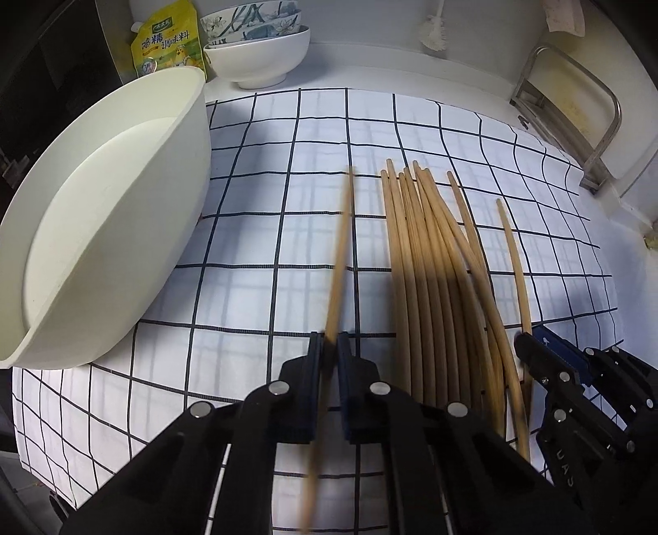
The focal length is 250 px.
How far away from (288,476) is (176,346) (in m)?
0.095

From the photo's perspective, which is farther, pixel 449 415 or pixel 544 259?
pixel 544 259

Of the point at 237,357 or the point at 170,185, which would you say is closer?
the point at 170,185

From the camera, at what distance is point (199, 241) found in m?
0.151

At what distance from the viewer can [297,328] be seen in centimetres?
13.2

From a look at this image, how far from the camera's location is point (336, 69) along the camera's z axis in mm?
279

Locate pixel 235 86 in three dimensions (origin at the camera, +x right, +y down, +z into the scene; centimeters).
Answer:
(-12.8, -26.2, 25.8)

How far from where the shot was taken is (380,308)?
137 millimetres

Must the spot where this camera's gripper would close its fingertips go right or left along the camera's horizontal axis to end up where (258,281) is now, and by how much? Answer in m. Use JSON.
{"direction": "left", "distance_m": 0.040}

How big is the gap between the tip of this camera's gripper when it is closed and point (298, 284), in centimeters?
3.6

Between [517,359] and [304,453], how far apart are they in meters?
0.140

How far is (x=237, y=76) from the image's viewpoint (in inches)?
8.46

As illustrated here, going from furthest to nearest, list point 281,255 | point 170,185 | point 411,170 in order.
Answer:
point 411,170 → point 281,255 → point 170,185

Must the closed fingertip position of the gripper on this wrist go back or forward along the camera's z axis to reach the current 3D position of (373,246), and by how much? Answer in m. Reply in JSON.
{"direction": "forward", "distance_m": 0.023}

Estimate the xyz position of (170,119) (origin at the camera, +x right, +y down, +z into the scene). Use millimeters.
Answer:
(-160, -159, 182)

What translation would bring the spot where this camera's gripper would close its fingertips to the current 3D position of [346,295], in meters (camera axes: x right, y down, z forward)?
(0.010, -0.024, 0.009)

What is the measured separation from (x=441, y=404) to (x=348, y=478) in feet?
0.206

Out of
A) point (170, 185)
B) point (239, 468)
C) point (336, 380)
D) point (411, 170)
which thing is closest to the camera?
point (239, 468)

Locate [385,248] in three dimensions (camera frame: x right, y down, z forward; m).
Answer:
(0.035, -0.017, 0.153)

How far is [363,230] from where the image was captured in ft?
0.518

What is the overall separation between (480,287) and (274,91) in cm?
25.8

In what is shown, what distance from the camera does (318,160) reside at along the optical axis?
0.183 meters

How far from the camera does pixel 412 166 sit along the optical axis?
7.28 inches

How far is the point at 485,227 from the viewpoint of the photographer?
163mm

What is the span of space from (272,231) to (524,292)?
0.596 ft

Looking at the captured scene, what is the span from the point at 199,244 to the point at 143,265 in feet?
0.178
